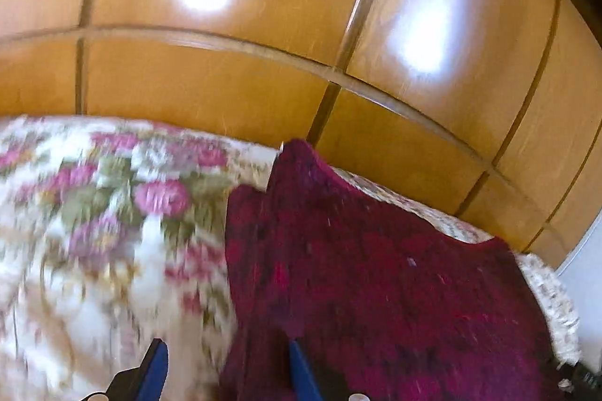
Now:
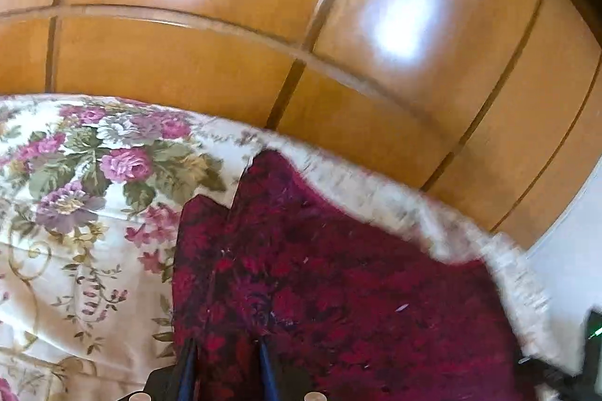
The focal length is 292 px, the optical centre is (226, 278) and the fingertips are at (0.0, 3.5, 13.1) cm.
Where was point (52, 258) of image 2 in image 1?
[87, 298]
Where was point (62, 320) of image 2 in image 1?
[98, 365]
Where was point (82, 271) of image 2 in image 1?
[119, 313]
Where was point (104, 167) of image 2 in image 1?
[140, 200]
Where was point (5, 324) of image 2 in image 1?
[38, 365]
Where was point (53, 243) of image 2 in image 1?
[88, 281]
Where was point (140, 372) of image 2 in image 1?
out of view
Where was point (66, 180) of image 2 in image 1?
[100, 213]
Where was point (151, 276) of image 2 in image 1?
[192, 320]
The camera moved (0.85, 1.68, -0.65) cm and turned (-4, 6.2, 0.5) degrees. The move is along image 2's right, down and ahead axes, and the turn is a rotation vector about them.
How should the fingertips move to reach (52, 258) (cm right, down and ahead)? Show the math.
Same point in image 1: (87, 298)
Lens distortion: too large to triangulate
Estimated depth ≈ 18.7 cm
Right of the camera ≈ -12.9 cm
Down from the camera ≈ -1.5 cm
From the fingertips = (right, down, depth) − fingertips = (-12.9, -1.5, 18.7) − (0.0, 3.5, 13.1) = (-12.9, -5.0, 5.6) cm
Between the fingers? no
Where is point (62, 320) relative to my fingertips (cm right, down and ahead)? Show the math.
Same point in image 1: (98, 365)
Lens distortion: too large to triangulate
Estimated depth ≈ 16.4 cm
Right of the camera ≈ -10.5 cm
Down from the camera ≈ 2.7 cm
From the fingertips = (right, down, depth) − fingertips = (-10.5, 2.7, 16.4) − (0.0, 3.5, 13.1) = (-10.5, -0.8, 3.3) cm
Between the fingers? no
